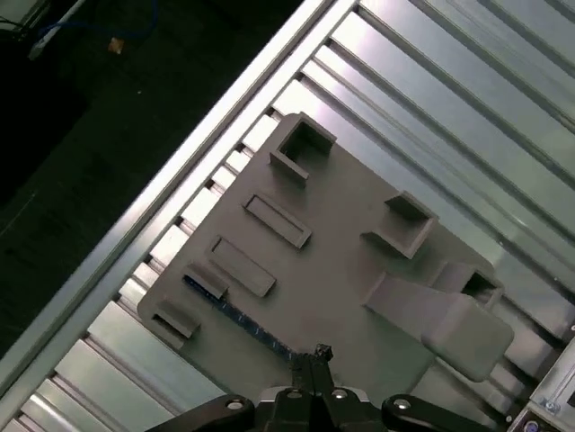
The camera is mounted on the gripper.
Prompt: Which is farther away in this picture, the surface at (214, 49) or the surface at (511, 387)?
Response: the surface at (214, 49)

Prompt: What depth would a depth sensor at the camera report for the grey fixture block at (341, 261)?
Response: approx. 28.8 cm

Prompt: What's the range from the camera to the surface at (18, 267)?
Response: approx. 107.1 cm

Prompt: Is the surface at (85, 375) nearer than 47 cm to the camera or not? Write 1 for yes and 0 for no.
Response: 1

Prompt: camera to the surface at (320, 282) distance pls
Response: approx. 28.7 cm

Prompt: How far is the surface at (261, 185) from where the picture was taken?
Response: approx. 29.0 cm

